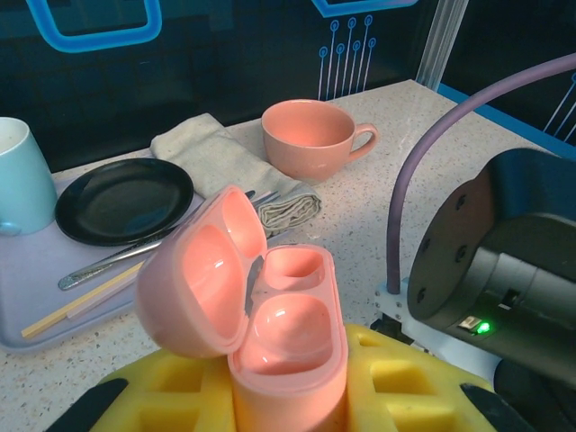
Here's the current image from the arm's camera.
- The surface at 439,365 or the surface at 330,97: which one is farther away from the camera?
= surface at 330,97
- The surface at 128,349 or the surface at 242,342: which one is farther away from the camera?
= surface at 128,349
- The surface at 140,76 or the surface at 418,130: which one is farther away from the camera?
= surface at 418,130
- Next, the distance between the surface at 381,17 and the surface at 439,365. Measure in cm. Leave out the unit.
= 67.3
- what depth is the surface at 381,17 at
Measure in cm. Leave out the unit.
= 60.9
- In three-dimensional space, how far apart are the surface at 242,342 and the surface at 128,349, in cm? Leave out the unit.
= 27.7
